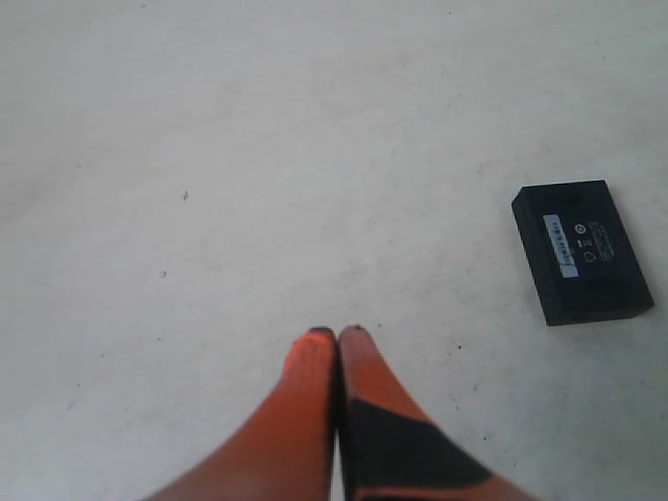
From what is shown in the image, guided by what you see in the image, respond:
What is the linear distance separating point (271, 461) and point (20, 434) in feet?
0.886

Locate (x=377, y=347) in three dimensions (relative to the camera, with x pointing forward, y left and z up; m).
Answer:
(0.295, -0.025, -0.069)

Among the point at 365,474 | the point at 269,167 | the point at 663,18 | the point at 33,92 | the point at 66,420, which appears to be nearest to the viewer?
the point at 365,474

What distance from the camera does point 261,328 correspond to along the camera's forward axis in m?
0.299

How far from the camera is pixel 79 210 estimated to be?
333 mm

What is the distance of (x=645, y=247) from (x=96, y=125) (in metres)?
0.374

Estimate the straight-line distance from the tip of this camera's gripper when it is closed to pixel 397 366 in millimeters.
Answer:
180

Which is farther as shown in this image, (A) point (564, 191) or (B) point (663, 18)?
(B) point (663, 18)

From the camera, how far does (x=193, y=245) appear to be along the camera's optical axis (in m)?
0.322

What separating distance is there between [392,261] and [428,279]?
0.024 meters

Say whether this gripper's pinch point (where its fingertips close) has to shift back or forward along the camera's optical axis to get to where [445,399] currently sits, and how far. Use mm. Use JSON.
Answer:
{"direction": "forward", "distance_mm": 163}

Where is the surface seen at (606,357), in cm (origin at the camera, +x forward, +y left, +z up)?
(29.5, -15.5, -7.4)

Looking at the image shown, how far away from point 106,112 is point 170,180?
0.077m

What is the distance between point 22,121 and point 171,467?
25.8 cm

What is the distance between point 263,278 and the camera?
31.3 centimetres

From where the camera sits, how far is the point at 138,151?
35.4 cm

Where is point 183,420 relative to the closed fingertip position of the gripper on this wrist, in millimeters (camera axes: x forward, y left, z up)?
(157, 82, -71)

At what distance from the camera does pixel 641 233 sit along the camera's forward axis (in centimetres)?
33.1

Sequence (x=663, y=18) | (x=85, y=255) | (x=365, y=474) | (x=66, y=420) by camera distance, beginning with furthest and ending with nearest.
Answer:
(x=663, y=18)
(x=85, y=255)
(x=66, y=420)
(x=365, y=474)

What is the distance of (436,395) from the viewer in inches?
11.16

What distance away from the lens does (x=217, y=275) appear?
0.314 m

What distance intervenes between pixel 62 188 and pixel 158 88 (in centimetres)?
9.9

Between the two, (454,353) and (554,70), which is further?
(554,70)

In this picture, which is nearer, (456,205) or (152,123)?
(456,205)

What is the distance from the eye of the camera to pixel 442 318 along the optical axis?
11.93 inches

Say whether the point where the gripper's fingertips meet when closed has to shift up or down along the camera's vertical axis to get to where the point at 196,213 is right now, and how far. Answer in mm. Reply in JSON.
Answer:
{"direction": "up", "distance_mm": 41}

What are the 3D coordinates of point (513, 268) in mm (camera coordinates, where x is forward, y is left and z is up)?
(319, -111, -26)
